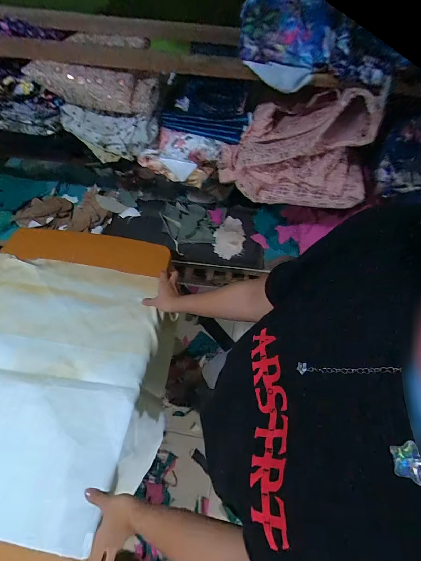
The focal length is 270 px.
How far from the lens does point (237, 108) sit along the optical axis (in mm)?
582

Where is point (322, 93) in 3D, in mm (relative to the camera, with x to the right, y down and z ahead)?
(212, -354, 516)

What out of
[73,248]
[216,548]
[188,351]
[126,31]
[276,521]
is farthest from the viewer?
[188,351]

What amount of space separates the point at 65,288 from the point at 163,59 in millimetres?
541

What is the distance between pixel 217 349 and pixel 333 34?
1.198 metres

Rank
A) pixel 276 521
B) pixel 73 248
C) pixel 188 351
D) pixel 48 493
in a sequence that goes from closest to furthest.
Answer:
1. pixel 276 521
2. pixel 48 493
3. pixel 73 248
4. pixel 188 351

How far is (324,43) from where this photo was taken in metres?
0.437

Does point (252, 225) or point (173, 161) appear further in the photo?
point (252, 225)

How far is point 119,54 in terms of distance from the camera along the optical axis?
0.498 meters

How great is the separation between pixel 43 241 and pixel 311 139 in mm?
712

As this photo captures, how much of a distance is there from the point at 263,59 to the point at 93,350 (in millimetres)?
656

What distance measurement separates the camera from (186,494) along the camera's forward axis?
3.542 feet

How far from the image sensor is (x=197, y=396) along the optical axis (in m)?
1.257

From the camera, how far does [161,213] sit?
2.994ft

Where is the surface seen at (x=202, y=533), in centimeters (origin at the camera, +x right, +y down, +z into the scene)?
(-1.0, 31.6, 34.0)

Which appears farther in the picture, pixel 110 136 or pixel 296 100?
pixel 110 136

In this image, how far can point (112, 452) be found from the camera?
1.723ft

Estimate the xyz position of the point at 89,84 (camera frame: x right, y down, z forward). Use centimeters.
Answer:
(-23.2, -37.7, 52.4)

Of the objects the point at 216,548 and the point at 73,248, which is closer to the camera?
the point at 216,548

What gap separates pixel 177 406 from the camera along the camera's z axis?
4.027 feet

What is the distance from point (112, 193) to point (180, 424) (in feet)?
3.234

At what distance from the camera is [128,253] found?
2.610ft

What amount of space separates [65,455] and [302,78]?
81.1cm
